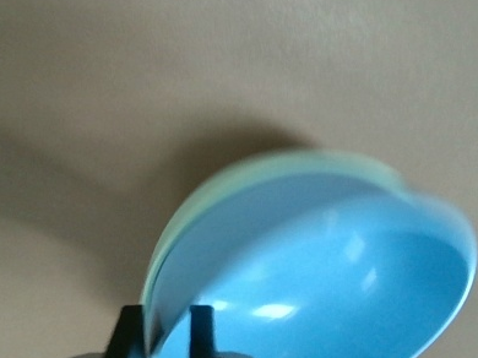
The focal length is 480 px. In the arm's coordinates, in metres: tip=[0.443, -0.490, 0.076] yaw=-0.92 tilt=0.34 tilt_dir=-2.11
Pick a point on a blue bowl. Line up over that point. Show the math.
Blue bowl: at (340, 300)
Where the gripper would land: (167, 330)
Offset right in the picture: about 0.090 m
Offset up in the picture: about -0.043 m (measured in the arm's xy plane; from this camera angle, the point appears above the landing spot)
Picture right, in the arm's axes = (cos(yaw), sin(yaw)) = (cos(-0.92), sin(-0.92)) = (0.606, -0.796)
Picture up, in the arm's axes = (-sin(yaw), cos(yaw)) = (0.796, 0.606)
Move = offset right * picture right + offset up * picture up = 0.090 * (0.606, -0.796) + (-0.043) * (0.796, 0.606) = (0.020, -0.098) m
Target = tip + move = (0.443, -0.490) + (0.020, -0.098) = (0.463, -0.588) m
Distance to move = sqrt(0.020^2 + (-0.098)^2) = 0.100 m
Lined up before the move (within 0.02 m)? 0.100 >= 0.02, so no
